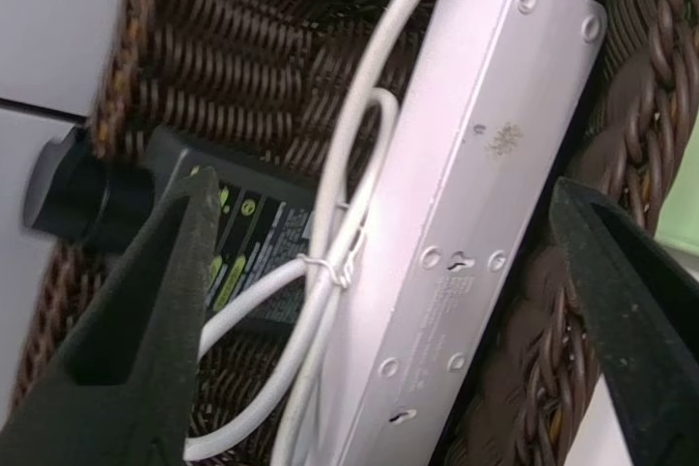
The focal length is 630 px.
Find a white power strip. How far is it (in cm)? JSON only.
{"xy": [516, 30], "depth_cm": 18.9}
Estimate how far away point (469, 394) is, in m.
0.244
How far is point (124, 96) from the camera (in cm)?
23.8
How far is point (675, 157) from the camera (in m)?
0.159
